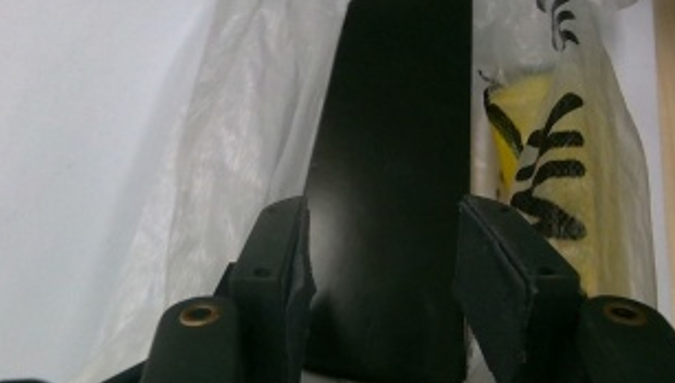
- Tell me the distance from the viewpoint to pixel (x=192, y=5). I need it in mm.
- 267 mm from the camera.
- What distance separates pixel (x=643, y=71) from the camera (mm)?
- Around 251 mm.
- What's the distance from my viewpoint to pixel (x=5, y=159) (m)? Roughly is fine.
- Estimated at 0.21 m.
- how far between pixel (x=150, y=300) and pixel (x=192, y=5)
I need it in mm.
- 170 mm
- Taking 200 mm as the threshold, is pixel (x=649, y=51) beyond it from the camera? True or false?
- true
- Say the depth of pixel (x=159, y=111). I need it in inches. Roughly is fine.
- 9 in.
